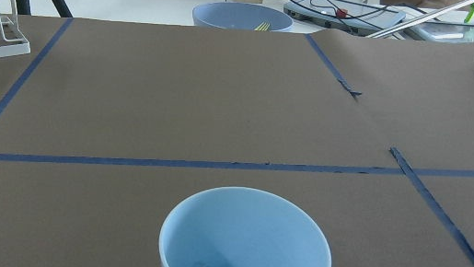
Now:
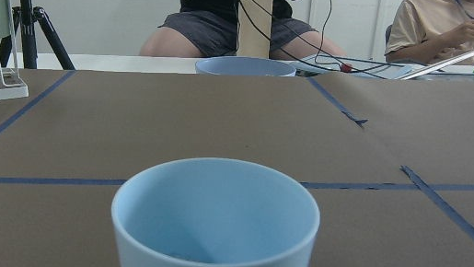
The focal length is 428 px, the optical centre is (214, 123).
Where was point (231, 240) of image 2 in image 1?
[249, 254]
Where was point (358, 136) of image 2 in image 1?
[352, 111]
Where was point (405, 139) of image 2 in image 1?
[395, 115]
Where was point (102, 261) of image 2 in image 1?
[128, 249]
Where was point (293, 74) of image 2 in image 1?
[291, 27]
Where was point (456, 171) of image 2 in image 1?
[438, 154]
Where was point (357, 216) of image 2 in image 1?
[349, 203]
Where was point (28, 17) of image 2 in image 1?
out of view
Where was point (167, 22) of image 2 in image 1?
out of view
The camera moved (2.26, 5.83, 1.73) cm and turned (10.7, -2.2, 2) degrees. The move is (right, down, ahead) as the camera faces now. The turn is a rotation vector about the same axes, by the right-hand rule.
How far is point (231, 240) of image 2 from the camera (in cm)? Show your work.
Match in image 1: (249, 254)
Lens distortion: small
With the camera's turn undone = (249, 254) rotated by (-10.7, 2.2, -2) degrees = (276, 347)
Parallax in y = 347 − 240 = 107 px
Pixels from centre = 347 − 123 = 224 px
Depth = (focal length × move down − pixels from centre × move ahead) ÷ parallax = (428 × 5.83 − 224 × 1.73) ÷ 107 = (2495.24 − 387.52) ÷ 107 = 2107.72 ÷ 107 = 19.7 cm
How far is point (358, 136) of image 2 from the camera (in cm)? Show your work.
Match in image 1: (352, 111)
Lens distortion: small
With the camera's turn undone = (352, 111) rotated by (-10.7, 2.2, -2) degrees = (373, 187)
Parallax in y = 187 − 136 = 51 px
Pixels from centre = 187 − 123 = 64 px
Depth = (focal length × move down − pixels from centre × move ahead) ÷ parallax = (428 × 5.83 − 64 × 1.73) ÷ 51 = (2495.24 − 110.72) ÷ 51 = 2384.52 ÷ 51 = 46.8 cm
